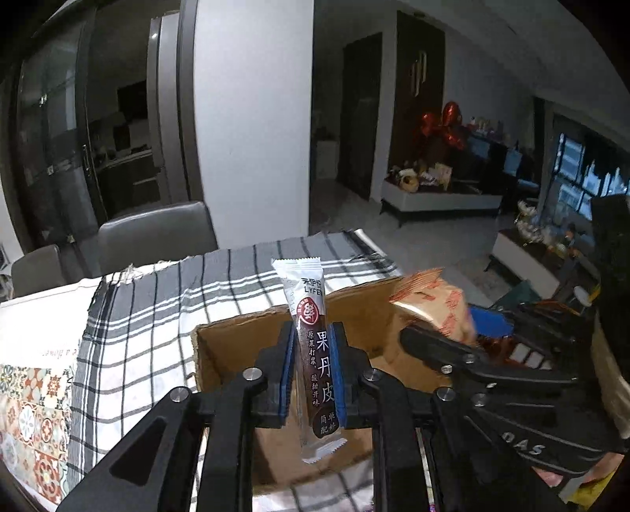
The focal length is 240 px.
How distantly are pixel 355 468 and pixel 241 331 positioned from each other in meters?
0.213

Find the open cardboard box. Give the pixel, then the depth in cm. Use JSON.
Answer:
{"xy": [232, 347], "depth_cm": 22.1}

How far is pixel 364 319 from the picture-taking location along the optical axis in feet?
0.915

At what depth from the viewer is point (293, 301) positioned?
0.118m

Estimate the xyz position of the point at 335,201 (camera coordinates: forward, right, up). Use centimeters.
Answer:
(274.8, 27.5, 78.2)

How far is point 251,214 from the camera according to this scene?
4.382 ft

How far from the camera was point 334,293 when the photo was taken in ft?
0.777

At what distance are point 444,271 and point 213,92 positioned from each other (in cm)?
197.0

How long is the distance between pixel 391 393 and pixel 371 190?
284.1cm

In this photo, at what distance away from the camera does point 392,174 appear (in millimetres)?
2208

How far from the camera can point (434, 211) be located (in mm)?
2512

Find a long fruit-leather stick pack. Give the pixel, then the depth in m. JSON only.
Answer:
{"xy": [312, 354], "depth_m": 0.108}

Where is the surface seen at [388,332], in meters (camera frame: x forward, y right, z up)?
(0.312, 0.105, -0.088)

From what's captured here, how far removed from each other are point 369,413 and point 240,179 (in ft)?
4.266

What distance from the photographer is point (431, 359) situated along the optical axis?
0.347ft

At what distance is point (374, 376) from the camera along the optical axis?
3.00 inches

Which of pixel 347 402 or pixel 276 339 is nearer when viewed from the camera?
pixel 347 402

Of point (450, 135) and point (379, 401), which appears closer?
point (379, 401)

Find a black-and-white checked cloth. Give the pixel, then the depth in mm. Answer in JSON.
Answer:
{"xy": [157, 299], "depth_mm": 424}

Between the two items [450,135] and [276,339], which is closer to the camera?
[276,339]

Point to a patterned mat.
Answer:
(31, 413)
